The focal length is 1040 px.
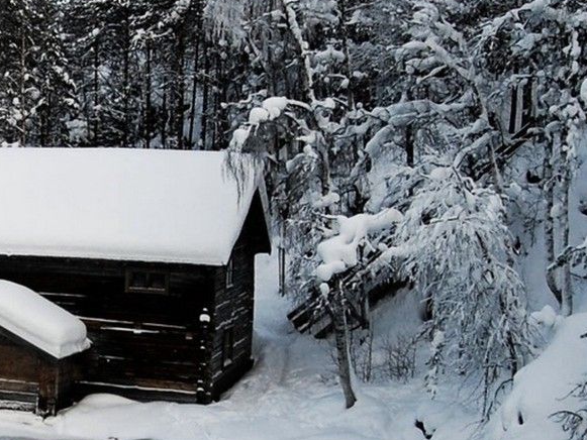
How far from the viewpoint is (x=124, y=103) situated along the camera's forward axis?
46.5 metres

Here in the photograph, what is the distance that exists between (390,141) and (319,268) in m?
5.98

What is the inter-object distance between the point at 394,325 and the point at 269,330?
4.71 metres

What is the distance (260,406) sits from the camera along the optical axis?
24409 millimetres

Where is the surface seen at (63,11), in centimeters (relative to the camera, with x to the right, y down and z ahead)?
(-1093, -1000, 5003)

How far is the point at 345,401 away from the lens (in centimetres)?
2398

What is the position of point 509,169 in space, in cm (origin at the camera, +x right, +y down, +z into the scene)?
(494, -113, 2758)

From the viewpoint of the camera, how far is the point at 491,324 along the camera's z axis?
1954 cm

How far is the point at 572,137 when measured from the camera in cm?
2056

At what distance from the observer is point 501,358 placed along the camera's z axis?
19717 mm

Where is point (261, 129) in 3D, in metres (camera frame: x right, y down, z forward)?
(-0.77, -1.90, 23.06)

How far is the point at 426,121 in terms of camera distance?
2334 centimetres

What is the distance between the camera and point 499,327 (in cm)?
1930

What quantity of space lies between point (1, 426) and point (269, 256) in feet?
72.1

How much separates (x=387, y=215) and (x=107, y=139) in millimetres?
26485

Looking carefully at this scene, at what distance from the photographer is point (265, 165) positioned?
78.9 feet

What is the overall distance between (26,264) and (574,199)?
12845mm
